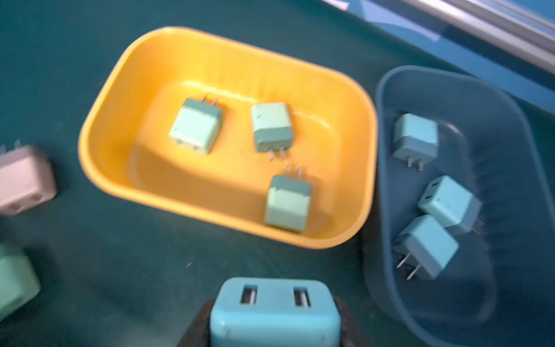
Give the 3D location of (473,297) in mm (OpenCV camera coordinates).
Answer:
(202, 120, 264)

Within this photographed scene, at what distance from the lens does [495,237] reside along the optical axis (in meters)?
0.273

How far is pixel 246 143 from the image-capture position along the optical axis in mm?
283

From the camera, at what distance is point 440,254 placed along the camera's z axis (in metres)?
0.249

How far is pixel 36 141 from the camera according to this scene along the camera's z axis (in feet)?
0.805

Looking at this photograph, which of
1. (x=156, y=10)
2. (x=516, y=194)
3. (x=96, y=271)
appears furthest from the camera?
(x=156, y=10)

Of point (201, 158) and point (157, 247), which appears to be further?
point (201, 158)

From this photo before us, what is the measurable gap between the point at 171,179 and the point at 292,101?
6.13 inches

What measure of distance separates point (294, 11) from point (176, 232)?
13.39 inches

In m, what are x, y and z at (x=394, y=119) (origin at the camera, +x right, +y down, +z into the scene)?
(0.148, -0.064, 0.325)

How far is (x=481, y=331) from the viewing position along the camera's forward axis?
0.240 m

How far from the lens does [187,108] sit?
25.6 centimetres

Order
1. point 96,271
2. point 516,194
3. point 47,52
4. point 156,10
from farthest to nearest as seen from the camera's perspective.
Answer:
point 156,10 > point 47,52 > point 516,194 > point 96,271

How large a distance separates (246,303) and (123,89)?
0.237 metres

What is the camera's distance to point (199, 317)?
83 millimetres

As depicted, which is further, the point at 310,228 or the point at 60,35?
the point at 60,35

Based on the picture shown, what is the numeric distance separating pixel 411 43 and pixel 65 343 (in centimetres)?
53.1

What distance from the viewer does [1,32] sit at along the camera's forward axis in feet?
0.932

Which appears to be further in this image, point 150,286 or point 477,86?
point 477,86

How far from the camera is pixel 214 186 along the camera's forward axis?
26.0 centimetres

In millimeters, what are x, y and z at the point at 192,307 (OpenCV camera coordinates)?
(-78, 114, 219)

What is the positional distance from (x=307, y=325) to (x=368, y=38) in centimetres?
41.0

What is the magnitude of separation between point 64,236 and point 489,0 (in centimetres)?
53.2
